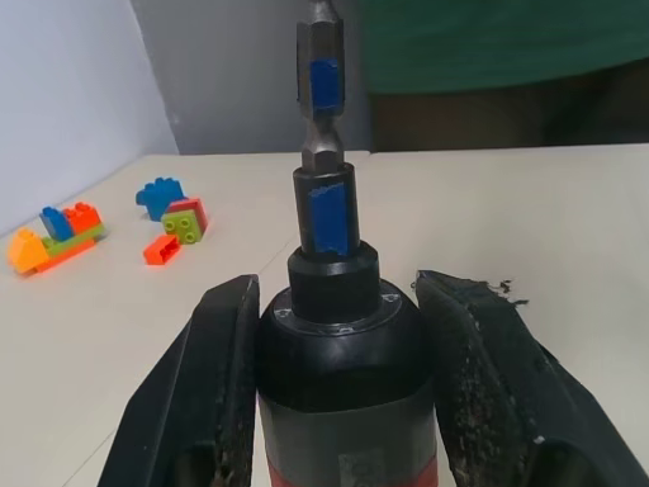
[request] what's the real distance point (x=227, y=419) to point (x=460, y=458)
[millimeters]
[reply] 38mm
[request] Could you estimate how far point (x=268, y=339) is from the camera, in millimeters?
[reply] 86mm
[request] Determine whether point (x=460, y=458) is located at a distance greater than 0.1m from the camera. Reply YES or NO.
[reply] NO
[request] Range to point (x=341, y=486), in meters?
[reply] 0.085m
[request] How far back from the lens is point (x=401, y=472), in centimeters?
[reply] 8.6cm
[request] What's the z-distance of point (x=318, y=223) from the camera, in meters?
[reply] 0.084m
